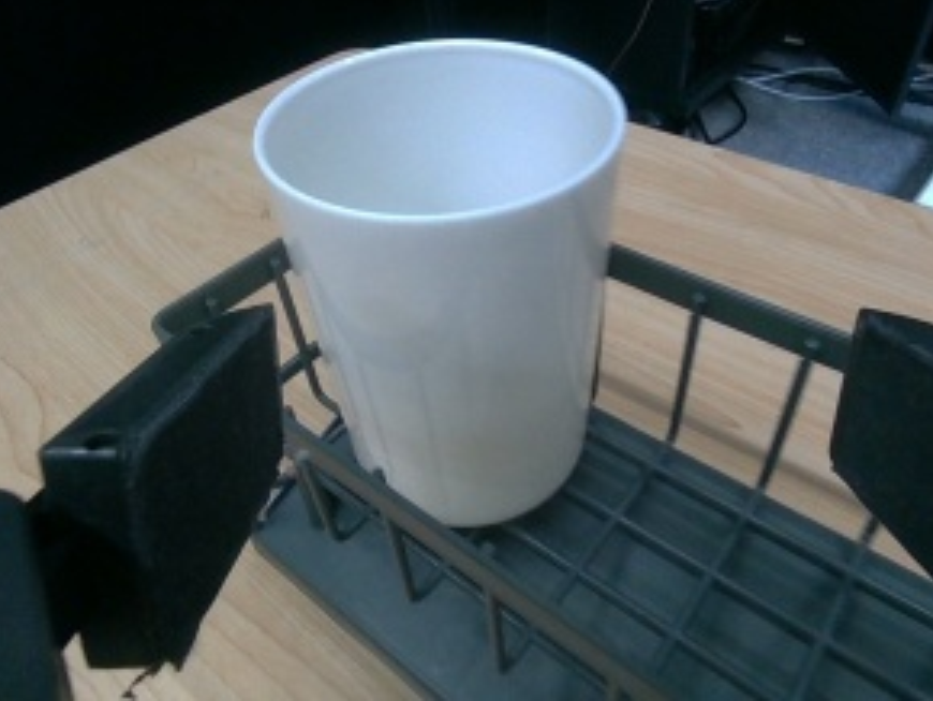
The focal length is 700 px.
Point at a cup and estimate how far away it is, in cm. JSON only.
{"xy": [439, 146], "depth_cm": 17.6}
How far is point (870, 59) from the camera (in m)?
1.46
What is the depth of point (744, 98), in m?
1.72
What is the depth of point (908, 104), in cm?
165.1
